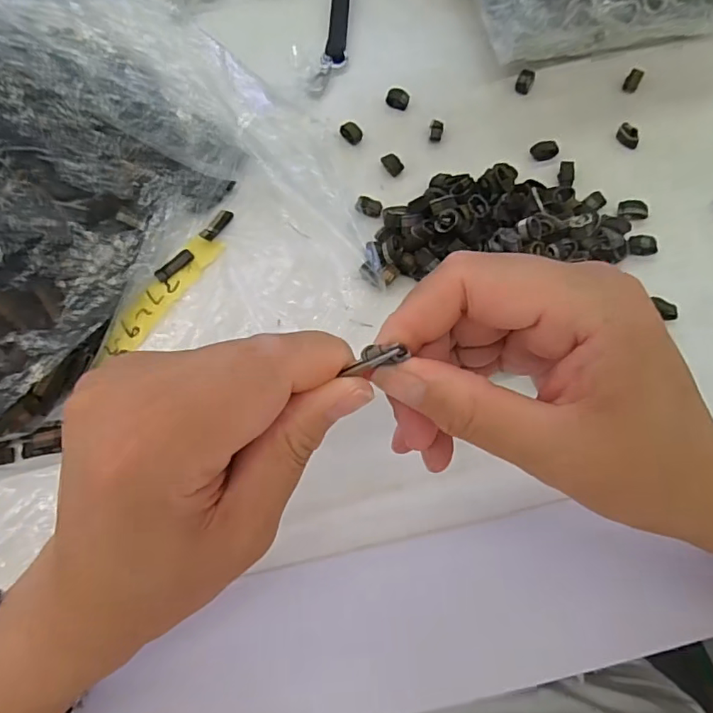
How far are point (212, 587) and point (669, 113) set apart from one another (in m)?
0.435

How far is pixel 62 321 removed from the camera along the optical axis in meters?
0.325

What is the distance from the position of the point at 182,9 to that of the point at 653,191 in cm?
41.9

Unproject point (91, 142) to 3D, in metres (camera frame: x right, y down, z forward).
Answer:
(-0.163, -0.132, 0.328)

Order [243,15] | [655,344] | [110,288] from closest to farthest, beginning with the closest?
[655,344] < [110,288] < [243,15]

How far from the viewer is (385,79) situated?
0.425 meters

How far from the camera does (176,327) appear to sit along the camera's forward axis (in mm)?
350

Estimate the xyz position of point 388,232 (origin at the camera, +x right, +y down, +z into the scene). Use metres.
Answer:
(0.021, -0.083, 0.357)

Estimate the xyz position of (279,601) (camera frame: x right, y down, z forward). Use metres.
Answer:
(-0.041, 0.130, 0.281)

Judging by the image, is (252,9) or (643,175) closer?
(643,175)

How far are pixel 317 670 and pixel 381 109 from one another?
380 mm

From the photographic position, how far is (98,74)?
12.72 inches

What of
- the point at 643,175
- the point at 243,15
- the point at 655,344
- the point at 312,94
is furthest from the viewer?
the point at 243,15

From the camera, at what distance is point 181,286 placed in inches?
14.28

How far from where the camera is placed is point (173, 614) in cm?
19.2

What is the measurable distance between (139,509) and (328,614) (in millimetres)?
167

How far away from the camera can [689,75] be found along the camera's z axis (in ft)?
1.319

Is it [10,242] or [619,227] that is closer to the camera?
[10,242]

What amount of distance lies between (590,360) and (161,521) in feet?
0.458

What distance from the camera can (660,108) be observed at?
0.396 meters

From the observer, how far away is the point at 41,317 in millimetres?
327

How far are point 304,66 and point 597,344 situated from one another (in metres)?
0.360

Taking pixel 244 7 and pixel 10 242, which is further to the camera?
pixel 244 7
